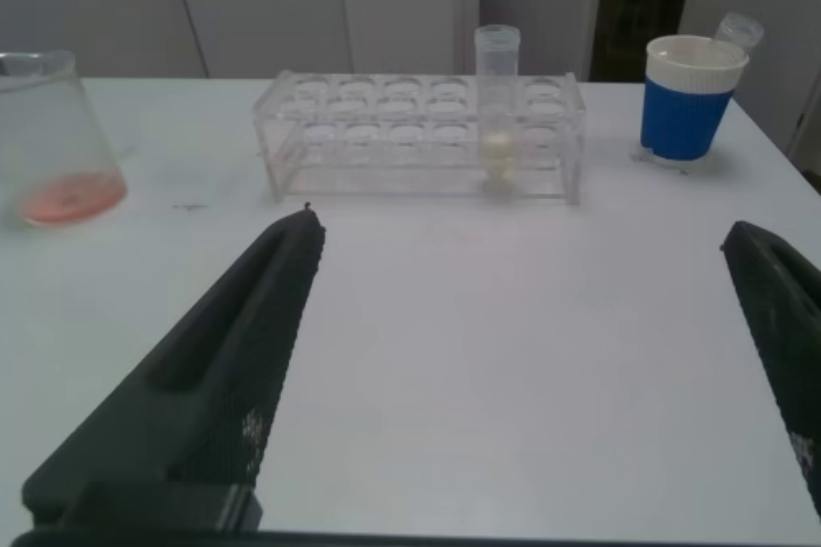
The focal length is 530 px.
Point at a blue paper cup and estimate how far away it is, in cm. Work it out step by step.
Pixel: (674, 110)
Edges: (689, 162), (699, 37)
Apparent size = sqrt((699 - 689)^2 + (162 - 37)^2) = 125 px
True size ≈ 10.3 cm
Distance from the camera = focal length * true size / apparent size = 530 * 10.3 / 125 = 43.7 cm
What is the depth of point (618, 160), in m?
0.465
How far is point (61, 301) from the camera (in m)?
0.331
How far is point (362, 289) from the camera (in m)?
0.338
